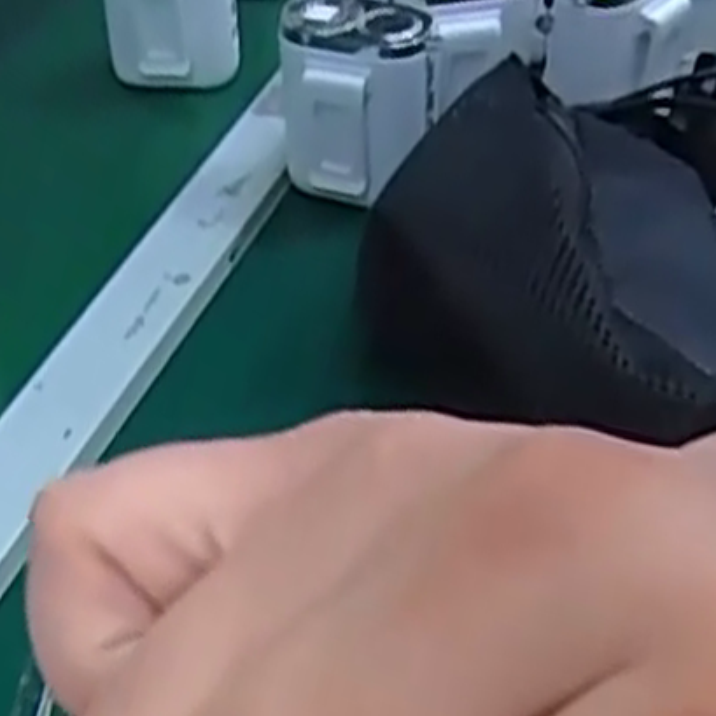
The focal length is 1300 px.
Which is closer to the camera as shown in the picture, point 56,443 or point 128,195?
point 56,443

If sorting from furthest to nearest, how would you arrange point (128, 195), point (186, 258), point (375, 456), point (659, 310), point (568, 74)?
point (128, 195), point (568, 74), point (186, 258), point (659, 310), point (375, 456)

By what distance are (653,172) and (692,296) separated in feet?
0.251

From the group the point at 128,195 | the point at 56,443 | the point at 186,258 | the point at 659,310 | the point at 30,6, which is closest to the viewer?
the point at 659,310

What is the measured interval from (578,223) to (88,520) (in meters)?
0.325

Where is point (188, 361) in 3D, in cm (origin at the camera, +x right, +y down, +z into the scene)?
(-7.0, 0.1, 53.3)

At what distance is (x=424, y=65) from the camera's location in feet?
1.847

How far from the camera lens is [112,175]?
74.4 cm

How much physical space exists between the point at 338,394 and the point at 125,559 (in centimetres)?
41.1

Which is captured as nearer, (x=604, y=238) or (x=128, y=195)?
(x=604, y=238)

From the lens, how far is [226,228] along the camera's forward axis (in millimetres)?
585

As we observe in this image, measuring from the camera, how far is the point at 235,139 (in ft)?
2.177

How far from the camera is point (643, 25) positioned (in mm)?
591

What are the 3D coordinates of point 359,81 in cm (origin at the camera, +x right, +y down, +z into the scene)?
(0.0, -11.6, 55.6)

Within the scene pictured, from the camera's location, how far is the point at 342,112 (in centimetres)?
56.6

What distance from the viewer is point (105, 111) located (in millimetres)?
721

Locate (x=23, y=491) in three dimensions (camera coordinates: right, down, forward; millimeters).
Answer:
(-121, 48, 462)

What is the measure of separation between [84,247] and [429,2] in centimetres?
28.3

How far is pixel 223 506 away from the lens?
145mm

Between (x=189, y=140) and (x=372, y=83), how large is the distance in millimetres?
188

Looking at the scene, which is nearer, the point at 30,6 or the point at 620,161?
the point at 620,161

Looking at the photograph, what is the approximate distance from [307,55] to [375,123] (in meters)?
0.041

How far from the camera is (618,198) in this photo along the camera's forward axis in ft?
1.537
